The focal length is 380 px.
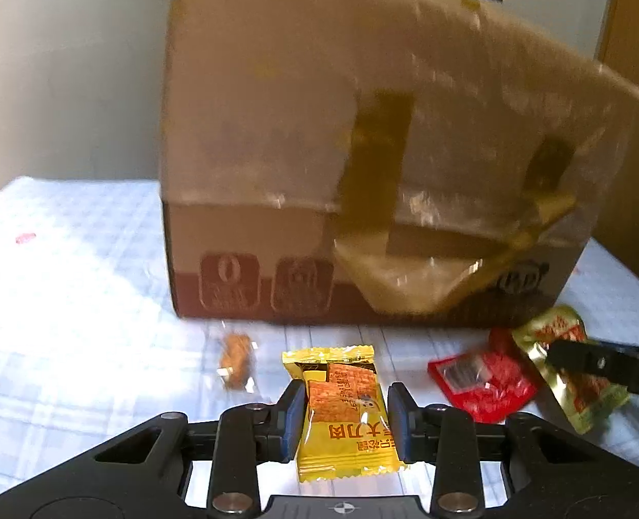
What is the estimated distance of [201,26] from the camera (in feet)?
0.49

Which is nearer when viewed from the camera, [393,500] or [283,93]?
[393,500]

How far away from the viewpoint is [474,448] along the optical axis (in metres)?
0.07

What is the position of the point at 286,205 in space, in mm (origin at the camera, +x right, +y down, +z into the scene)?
(-18, -29, 203)

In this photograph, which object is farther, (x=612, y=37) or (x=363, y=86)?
(x=612, y=37)

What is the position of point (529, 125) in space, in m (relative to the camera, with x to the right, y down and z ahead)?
(0.114, -0.078, 0.182)

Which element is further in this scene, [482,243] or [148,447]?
[482,243]

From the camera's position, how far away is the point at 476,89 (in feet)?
0.56

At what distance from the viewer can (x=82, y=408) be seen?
169mm

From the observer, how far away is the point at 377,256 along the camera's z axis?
0.654 ft

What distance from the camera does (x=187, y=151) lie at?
0.18 m

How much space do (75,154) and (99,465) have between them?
3.733 ft

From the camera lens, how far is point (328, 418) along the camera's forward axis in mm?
140

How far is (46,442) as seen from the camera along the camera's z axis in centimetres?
14.5

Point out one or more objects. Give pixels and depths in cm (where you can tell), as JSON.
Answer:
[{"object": "red packet", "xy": [487, 386], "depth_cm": 21.4}, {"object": "checked tablecloth", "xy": [61, 281], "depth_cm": 25.4}, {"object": "yellow snack packet", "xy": [346, 414], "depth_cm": 14.1}, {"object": "small clear-wrapped brown snack", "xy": [236, 360]}]

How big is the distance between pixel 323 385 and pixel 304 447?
2.8cm

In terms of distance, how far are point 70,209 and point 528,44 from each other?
1.408 feet

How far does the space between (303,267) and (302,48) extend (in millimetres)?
122
